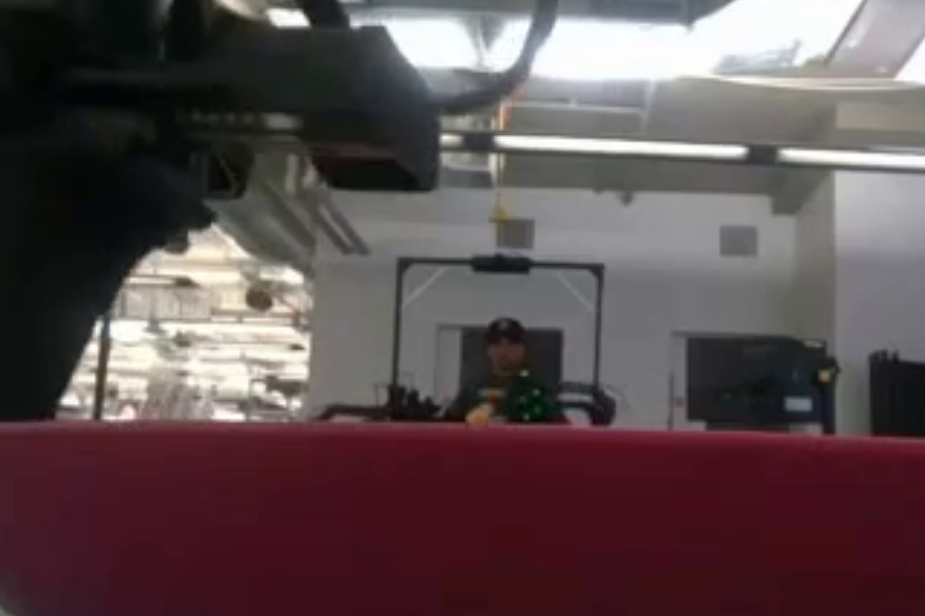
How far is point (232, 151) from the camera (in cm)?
26.9
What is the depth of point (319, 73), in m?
0.18
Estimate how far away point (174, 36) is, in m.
0.23
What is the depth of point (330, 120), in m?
0.18
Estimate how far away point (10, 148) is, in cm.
18.1
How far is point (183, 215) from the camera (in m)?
0.22
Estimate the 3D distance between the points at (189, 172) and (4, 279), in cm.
4.8
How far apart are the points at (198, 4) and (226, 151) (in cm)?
4.2
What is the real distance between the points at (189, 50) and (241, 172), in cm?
4.9
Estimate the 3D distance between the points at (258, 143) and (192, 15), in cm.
5.2
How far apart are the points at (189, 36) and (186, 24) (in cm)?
0.3
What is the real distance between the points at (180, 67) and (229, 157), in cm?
6.3
